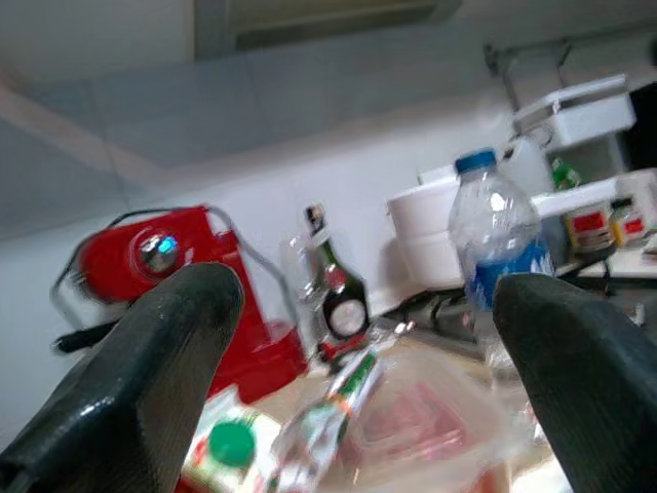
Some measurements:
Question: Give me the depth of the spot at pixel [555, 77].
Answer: Approximately 104.0 cm.

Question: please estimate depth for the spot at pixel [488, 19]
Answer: Approximately 99.7 cm.

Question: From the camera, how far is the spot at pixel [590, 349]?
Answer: Approximately 6.7 cm.

